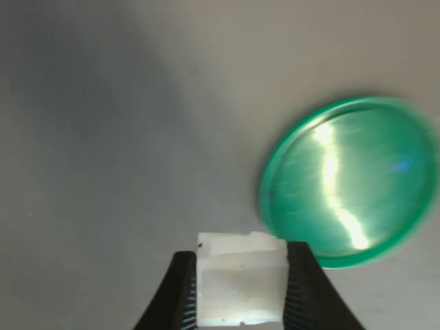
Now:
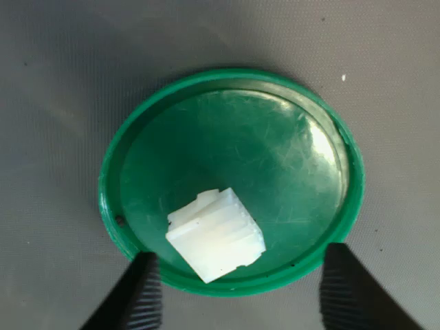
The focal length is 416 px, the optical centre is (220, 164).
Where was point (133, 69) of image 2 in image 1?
[326, 84]
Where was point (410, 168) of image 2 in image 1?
out of view
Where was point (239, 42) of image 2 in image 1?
[398, 80]
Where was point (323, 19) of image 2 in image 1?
out of view
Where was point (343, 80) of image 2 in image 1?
out of view
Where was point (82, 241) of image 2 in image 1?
[241, 207]
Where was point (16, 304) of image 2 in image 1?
[167, 255]
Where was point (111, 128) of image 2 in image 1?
[296, 123]
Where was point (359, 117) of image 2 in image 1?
out of view
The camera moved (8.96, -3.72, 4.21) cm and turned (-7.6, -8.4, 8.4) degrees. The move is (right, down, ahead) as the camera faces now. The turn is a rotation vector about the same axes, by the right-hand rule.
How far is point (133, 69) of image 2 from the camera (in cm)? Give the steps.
Match in image 1: (326, 84)
Lens distortion: small
Corrected for the turn = (326, 84) rotated by (7.6, 8.4, -8.4) degrees = (381, -1)
Shift in x = 381 - 133 = 248 px
Pixels from centre = 381 - 220 = 161 px
Depth = (focal length * move right - pixels from centre * move ahead) / shift = (416 * 8.96 - 161 * 4.21) / 248 = (3727.36 - 677.81) / 248 = 3049.55 / 248 = 12.3 cm
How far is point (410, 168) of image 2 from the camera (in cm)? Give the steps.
Match in image 1: out of view, so can't triangulate
Depth: about 14.5 cm
